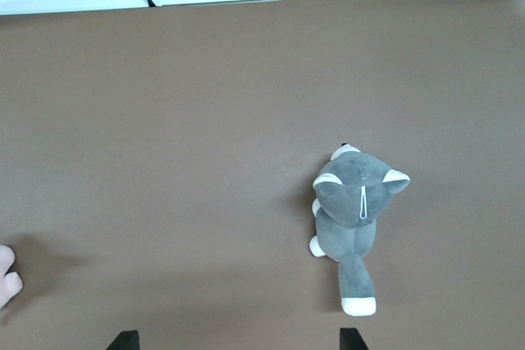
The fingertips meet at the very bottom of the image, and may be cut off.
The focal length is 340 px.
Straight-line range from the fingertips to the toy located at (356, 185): fourteen inches.
